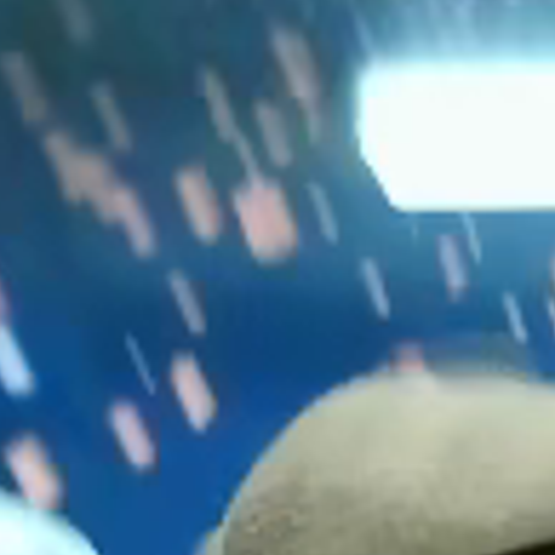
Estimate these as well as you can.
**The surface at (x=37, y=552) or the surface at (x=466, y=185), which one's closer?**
the surface at (x=37, y=552)

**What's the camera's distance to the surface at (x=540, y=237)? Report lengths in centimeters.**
77.9 cm

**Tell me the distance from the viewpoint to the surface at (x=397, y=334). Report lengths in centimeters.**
75.5 cm

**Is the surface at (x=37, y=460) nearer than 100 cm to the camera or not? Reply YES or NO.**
YES

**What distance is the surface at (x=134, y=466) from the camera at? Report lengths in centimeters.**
70.0 cm

